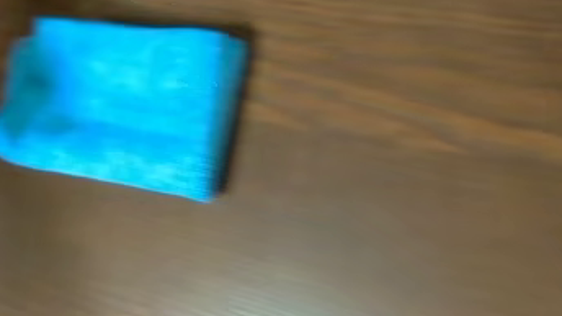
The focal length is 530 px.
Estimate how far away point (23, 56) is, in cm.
36.8
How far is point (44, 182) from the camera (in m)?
0.40
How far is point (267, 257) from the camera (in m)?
0.34
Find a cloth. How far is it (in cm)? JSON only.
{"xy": [116, 110], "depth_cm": 34.7}
